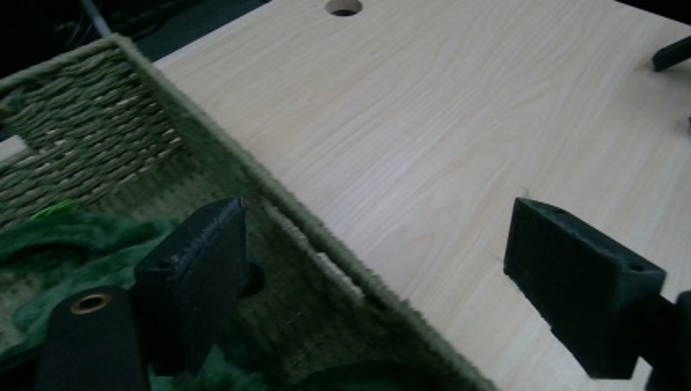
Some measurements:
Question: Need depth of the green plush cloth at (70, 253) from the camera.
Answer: 9.4 inches

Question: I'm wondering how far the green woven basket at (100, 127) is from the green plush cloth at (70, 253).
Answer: 3.6 inches

